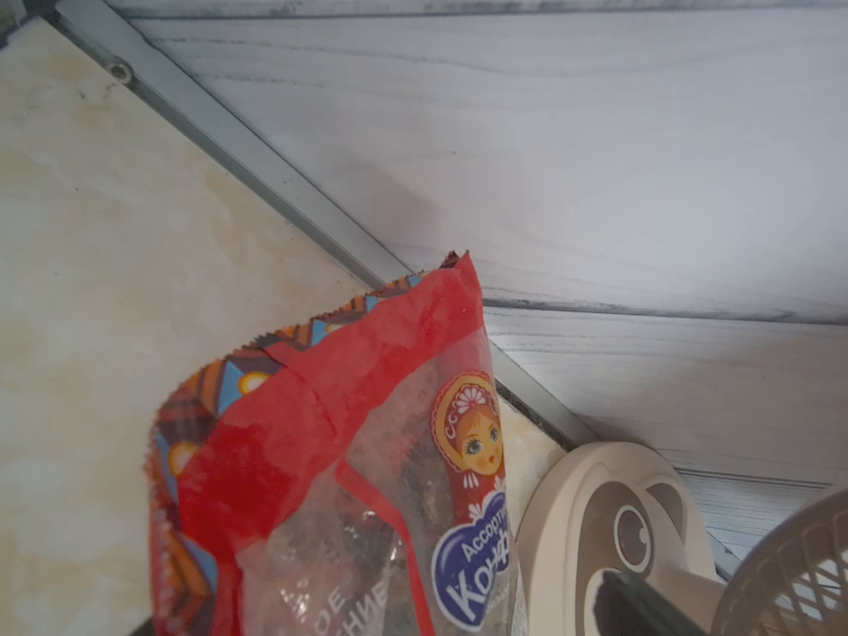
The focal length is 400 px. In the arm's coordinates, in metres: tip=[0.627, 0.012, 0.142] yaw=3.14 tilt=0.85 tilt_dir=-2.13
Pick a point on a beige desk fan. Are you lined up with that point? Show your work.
Beige desk fan: pixel (836, 611)
Going straight down, the gripper lands at: (273, 502)
Gap right in the image ≈ 0.176 m
Gap up in the image ≈ -0.033 m
Image right, in the arm's axes = (cos(yaw), sin(yaw)) = (cos(3.14), sin(3.14)) = (-1.000, 0.002)
Image up, in the arm's axes = (-sin(yaw), cos(yaw)) = (-0.002, -1.000)
Move = gap right * image right + gap up * image up = 0.176 * (-1.000, 0.002) + (-0.033) * (-0.002, -1.000) = (-0.176, 0.033) m
Goal = tip + move = (0.627, 0.012) + (-0.176, 0.033) = (0.451, 0.045) m
Distance to move = sqrt((-0.176)^2 + 0.033^2) = 0.179 m
Lined up (within 0.02 m)? 0.179 >= 0.02, so no
